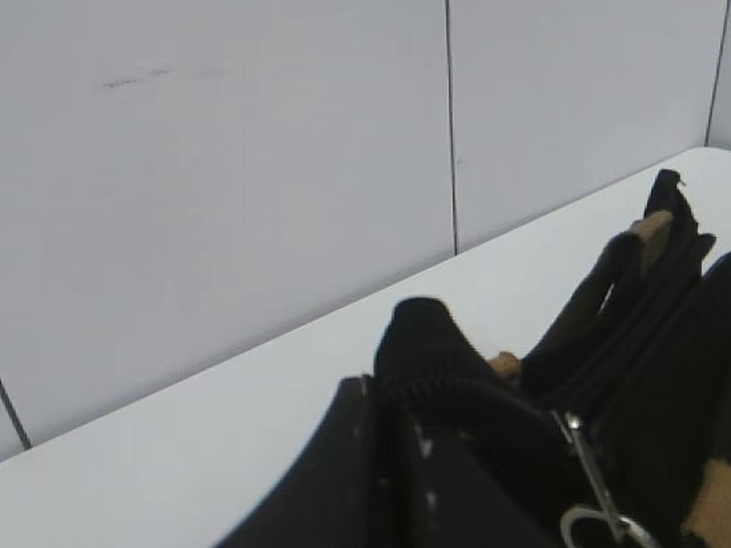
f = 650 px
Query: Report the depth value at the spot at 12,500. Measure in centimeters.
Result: approx. 43.0 cm
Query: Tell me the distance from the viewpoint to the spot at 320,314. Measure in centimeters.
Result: approx. 57.7 cm
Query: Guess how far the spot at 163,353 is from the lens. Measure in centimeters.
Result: approx. 51.0 cm
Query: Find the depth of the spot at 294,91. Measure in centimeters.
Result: approx. 47.3 cm
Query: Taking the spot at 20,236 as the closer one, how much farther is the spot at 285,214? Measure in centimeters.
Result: approx. 9.6 cm
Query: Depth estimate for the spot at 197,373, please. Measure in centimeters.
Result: approx. 53.4 cm
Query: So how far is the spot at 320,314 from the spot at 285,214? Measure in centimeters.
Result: approx. 10.6 cm
